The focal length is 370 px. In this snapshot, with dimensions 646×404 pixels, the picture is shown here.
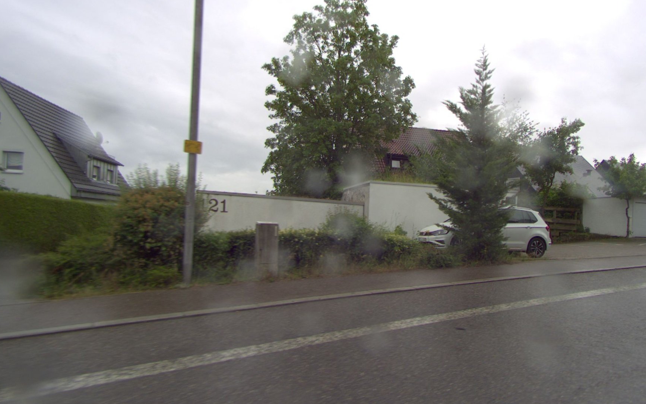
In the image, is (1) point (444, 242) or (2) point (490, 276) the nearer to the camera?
(2) point (490, 276)

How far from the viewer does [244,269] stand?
710cm

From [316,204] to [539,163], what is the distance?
14034mm

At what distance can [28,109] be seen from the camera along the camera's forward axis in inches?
887

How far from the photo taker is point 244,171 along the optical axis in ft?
41.2

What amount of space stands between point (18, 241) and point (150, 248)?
10.3 meters

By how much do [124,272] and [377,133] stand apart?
1714cm

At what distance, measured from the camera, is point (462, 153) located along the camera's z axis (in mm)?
9363

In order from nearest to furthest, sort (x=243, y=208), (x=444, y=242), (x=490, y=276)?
(x=490, y=276), (x=444, y=242), (x=243, y=208)

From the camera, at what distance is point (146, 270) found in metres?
6.48

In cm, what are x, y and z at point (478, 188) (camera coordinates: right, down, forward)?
(415, -36, 962)

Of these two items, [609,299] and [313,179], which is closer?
[609,299]

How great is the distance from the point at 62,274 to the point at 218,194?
263 inches

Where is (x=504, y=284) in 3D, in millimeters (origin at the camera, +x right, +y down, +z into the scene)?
(3506, 1537, 6915)

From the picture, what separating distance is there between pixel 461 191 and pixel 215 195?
7.77 m

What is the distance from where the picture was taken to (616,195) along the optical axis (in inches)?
760

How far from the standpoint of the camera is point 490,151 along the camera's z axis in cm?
895

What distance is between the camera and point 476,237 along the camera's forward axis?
9.19m

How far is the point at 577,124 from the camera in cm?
1996

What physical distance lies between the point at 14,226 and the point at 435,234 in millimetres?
14466

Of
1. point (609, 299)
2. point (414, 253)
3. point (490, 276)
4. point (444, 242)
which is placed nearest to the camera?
point (609, 299)

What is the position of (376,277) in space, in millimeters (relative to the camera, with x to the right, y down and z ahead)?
(1211, 1643, 8267)

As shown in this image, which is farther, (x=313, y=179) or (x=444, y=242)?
(x=313, y=179)
